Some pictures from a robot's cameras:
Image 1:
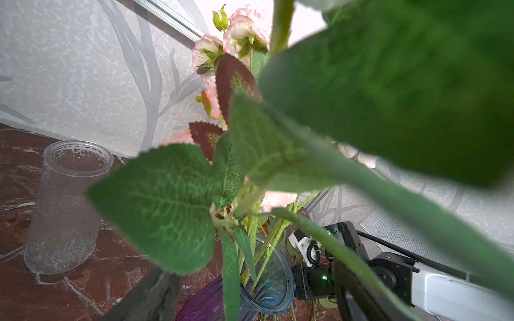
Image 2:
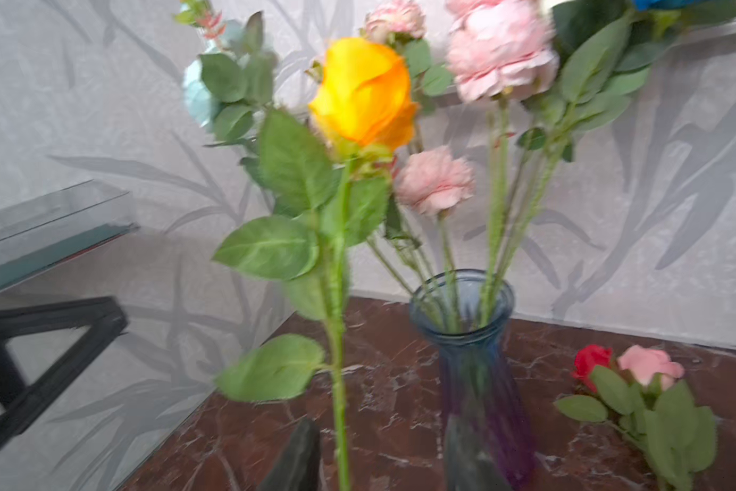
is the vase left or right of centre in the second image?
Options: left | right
right
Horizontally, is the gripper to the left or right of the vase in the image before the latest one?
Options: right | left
right
